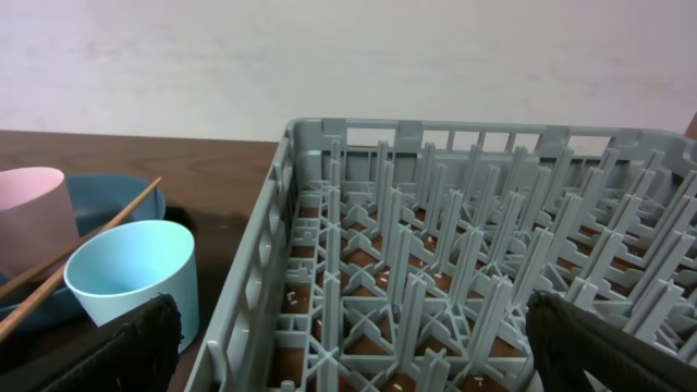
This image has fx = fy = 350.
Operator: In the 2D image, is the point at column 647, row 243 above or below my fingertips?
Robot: Above
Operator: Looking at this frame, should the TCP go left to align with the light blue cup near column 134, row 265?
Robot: Yes
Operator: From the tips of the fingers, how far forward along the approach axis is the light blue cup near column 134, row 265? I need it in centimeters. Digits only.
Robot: 14.5
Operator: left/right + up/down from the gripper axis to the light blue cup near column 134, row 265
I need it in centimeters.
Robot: left 15.9 / down 8.7
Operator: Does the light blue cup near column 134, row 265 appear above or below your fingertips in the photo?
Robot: Above
